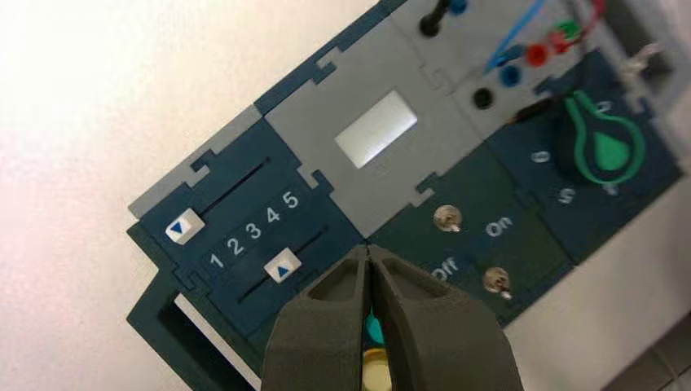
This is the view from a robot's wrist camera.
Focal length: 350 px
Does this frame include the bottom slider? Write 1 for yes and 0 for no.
1
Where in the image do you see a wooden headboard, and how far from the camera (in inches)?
Not in frame.
